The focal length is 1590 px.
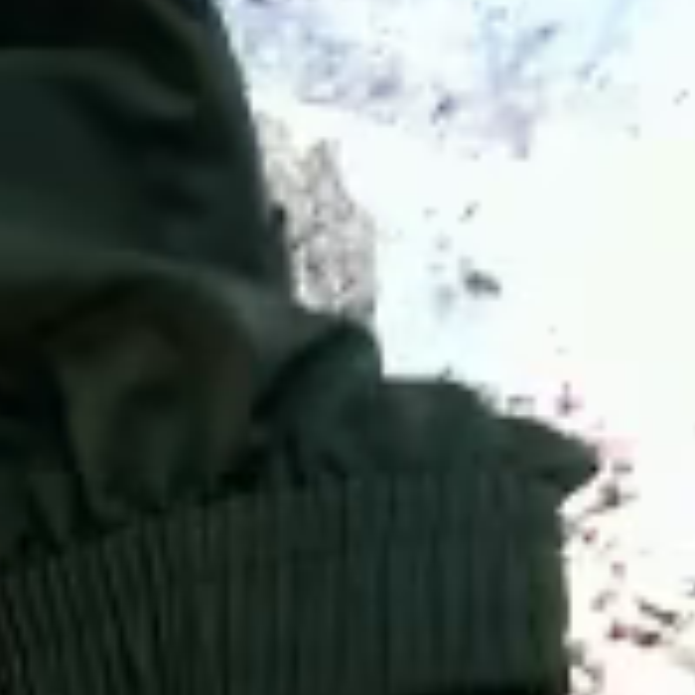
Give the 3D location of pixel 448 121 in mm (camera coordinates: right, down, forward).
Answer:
(18, -40, 301)

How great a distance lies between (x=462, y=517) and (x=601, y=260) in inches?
3.34

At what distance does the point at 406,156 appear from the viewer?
0.31 meters

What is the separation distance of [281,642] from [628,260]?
0.355 feet

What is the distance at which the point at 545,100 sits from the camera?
289mm

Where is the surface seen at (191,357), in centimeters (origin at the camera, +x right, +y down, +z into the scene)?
(-2.1, 0.1, 21.8)

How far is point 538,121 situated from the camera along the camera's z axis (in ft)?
0.95

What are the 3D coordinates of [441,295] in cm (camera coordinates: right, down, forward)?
(1.7, -0.9, 30.3)

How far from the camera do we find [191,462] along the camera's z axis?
0.701 ft

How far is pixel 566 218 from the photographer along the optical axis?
0.29 m

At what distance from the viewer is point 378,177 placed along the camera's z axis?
0.31m

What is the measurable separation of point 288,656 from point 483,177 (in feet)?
0.40

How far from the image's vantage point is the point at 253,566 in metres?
0.21

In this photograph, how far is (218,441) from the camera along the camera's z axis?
0.703 feet

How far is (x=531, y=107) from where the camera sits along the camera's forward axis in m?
0.29

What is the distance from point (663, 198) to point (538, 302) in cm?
2.8
